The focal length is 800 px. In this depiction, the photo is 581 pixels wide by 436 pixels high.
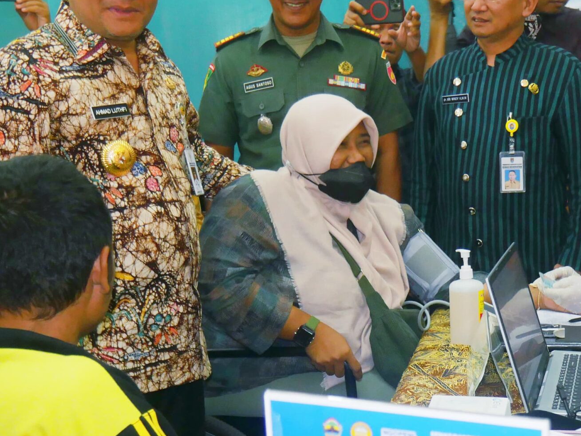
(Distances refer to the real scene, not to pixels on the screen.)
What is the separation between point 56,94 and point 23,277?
25.0 inches

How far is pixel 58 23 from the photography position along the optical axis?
1908 mm

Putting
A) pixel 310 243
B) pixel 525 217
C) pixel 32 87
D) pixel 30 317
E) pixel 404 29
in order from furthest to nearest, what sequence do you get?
pixel 404 29
pixel 525 217
pixel 310 243
pixel 32 87
pixel 30 317

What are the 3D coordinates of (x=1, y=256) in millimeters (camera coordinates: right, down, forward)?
(-430, 62, 1275)

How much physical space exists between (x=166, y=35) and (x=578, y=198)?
2.38m

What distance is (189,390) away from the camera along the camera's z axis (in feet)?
6.55

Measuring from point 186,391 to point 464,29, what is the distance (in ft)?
6.96

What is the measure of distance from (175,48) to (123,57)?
2.34 metres

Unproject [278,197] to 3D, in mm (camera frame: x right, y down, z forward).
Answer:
(-31, -55, 2239)

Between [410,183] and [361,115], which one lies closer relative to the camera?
[361,115]

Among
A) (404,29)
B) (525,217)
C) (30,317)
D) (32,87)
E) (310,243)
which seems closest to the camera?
(30,317)

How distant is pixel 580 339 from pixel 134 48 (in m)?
1.26

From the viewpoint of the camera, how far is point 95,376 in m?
1.12

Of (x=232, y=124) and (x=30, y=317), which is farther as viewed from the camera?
(x=232, y=124)

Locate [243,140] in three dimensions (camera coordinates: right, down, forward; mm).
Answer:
(-162, -278, 2972)

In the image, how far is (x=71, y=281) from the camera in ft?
4.25

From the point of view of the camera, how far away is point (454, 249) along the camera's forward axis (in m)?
2.81

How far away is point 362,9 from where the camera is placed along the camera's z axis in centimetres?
345

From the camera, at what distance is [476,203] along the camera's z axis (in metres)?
2.73

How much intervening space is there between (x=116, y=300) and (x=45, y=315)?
1.78ft

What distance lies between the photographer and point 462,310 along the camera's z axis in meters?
1.89

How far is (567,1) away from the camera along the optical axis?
130 inches
